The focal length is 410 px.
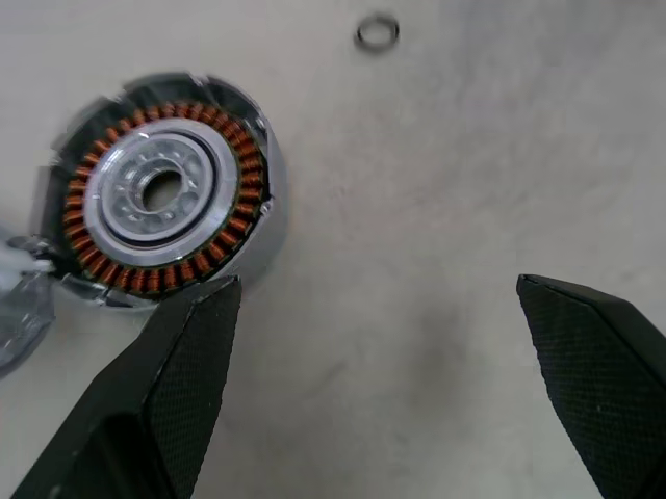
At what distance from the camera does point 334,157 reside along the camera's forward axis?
163mm

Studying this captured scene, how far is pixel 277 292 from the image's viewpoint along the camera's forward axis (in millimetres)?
147

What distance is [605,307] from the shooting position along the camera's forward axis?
0.07m

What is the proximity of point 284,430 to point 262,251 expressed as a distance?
0.06 metres

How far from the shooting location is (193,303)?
7.6 cm

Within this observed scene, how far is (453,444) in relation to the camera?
0.12 m

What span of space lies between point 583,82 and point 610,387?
0.14m

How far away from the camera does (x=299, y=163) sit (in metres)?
0.16

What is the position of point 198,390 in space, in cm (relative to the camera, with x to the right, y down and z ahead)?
(-2.4, 2.4, 7.1)

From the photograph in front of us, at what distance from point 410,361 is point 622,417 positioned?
0.07 m

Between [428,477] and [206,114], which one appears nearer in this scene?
[428,477]

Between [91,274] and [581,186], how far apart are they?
7.06 inches

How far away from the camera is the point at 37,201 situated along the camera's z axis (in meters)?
0.16

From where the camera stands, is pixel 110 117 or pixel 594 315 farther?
pixel 110 117

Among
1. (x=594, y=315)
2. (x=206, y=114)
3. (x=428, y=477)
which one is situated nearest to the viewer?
(x=594, y=315)

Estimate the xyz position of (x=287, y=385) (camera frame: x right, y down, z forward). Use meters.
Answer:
(-0.015, 0.044, 0.135)

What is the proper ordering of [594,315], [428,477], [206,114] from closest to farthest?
1. [594,315]
2. [428,477]
3. [206,114]

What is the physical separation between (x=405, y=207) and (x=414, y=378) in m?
0.06

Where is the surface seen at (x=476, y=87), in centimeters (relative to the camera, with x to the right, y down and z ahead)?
(5.9, -6.8, 16.8)

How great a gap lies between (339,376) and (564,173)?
112mm

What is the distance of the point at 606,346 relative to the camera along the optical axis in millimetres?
68

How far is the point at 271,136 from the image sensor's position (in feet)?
0.49
